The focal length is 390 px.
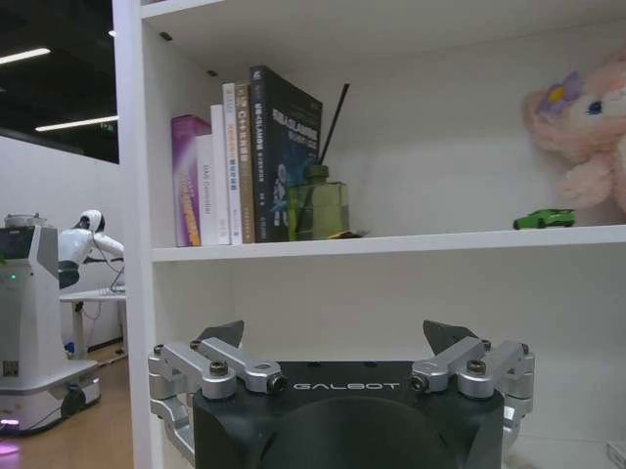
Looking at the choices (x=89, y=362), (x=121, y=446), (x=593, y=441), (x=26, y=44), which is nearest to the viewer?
(x=593, y=441)

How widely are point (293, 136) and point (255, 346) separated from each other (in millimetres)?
411

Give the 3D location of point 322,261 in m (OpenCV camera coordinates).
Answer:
(0.015, 0.042, 0.727)

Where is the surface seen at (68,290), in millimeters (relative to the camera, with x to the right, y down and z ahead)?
(-2263, 479, 3556)

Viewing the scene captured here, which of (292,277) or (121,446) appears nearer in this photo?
(292,277)

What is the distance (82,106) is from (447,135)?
24.603 feet

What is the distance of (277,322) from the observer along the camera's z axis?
0.75 meters

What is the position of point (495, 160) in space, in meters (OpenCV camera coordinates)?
(0.307, -0.132, 0.652)

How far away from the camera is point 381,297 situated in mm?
701

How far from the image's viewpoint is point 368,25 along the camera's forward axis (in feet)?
1.93

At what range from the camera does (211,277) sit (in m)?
0.70

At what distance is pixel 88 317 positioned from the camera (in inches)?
152.84

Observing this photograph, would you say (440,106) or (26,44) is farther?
(26,44)

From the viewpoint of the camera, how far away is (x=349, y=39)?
62.6 centimetres

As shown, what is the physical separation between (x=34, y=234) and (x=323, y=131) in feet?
7.86

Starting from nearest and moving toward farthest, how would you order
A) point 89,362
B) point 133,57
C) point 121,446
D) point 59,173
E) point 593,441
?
1. point 133,57
2. point 593,441
3. point 121,446
4. point 89,362
5. point 59,173

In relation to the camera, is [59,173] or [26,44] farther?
[26,44]

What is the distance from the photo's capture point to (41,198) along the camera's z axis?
3741 millimetres

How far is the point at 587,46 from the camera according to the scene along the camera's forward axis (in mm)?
617

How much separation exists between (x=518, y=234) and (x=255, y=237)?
339mm

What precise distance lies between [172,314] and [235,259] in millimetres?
206

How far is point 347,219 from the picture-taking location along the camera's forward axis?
61.4cm

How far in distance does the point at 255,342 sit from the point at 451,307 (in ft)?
1.24
